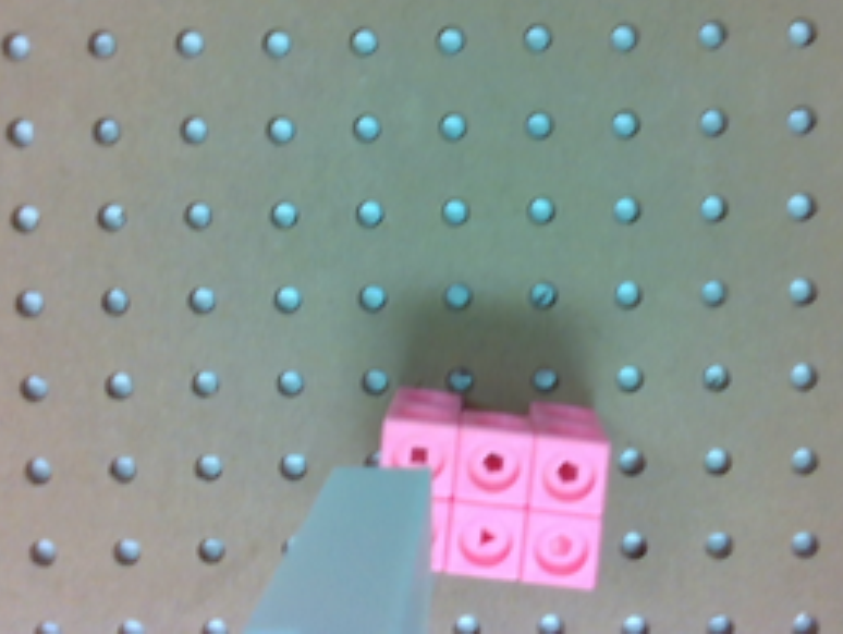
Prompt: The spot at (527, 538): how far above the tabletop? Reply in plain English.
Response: Relative to the tabletop, the height of the spot at (527, 538) is 3.9 cm.

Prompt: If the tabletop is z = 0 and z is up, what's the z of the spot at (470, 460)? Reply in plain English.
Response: Relative to the tabletop, the height of the spot at (470, 460) is 3.9 cm.

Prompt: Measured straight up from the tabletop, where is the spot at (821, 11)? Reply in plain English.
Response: Relative to the tabletop, the height of the spot at (821, 11) is 0.0 cm.

